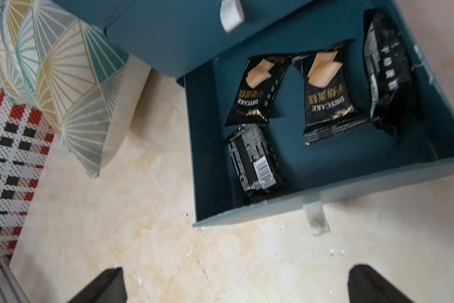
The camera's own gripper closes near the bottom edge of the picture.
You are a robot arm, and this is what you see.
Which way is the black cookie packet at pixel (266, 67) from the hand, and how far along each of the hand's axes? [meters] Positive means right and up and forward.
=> (0.032, 0.046, 0.197)
